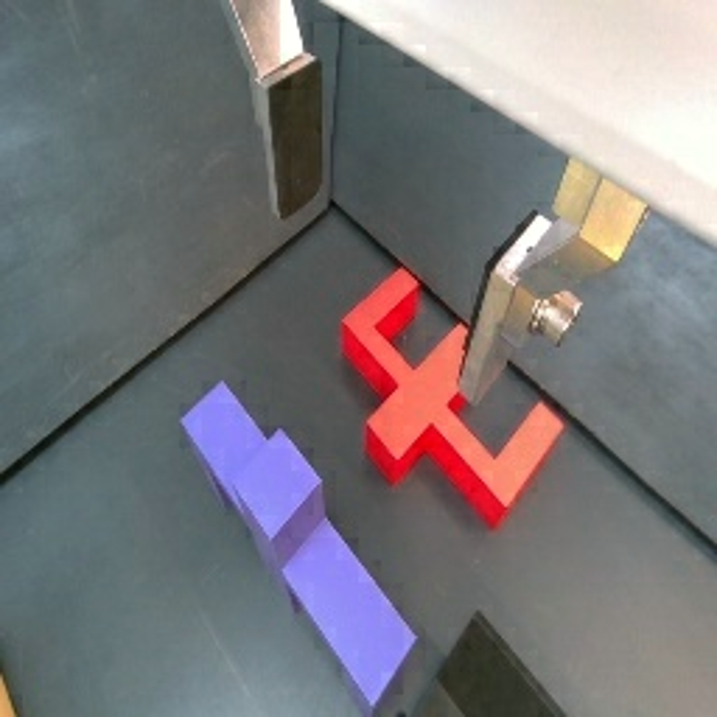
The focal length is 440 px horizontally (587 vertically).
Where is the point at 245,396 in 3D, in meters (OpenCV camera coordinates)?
(-0.082, 0.020, 0.344)

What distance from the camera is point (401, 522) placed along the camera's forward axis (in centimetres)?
29.7

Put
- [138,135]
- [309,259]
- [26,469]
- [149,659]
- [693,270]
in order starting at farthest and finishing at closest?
[309,259], [138,135], [26,469], [693,270], [149,659]

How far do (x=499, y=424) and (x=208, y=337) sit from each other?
0.793 feet

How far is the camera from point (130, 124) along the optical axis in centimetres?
33.6

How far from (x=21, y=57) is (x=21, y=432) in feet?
0.64

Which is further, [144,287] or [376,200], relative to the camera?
[376,200]

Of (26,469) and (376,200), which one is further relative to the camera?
(376,200)

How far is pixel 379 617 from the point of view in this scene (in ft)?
0.68

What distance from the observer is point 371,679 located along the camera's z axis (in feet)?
0.64

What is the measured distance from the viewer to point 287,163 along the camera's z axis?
141 mm

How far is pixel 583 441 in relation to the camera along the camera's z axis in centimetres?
32.4

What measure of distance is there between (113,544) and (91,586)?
0.02 metres

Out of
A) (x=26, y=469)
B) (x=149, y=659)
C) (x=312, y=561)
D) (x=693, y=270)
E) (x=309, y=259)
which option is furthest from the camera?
(x=309, y=259)

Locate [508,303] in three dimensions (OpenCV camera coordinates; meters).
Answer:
(0.042, -0.011, 0.115)

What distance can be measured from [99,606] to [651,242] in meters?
0.41

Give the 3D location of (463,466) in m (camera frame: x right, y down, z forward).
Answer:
(0.075, 0.052, 0.291)

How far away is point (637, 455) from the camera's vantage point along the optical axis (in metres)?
0.30

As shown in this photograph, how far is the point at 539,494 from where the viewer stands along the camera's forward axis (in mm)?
306

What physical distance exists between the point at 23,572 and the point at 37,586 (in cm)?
1.4

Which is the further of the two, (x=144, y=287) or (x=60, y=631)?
(x=144, y=287)

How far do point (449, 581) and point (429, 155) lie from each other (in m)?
0.27

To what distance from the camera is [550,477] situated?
311 mm
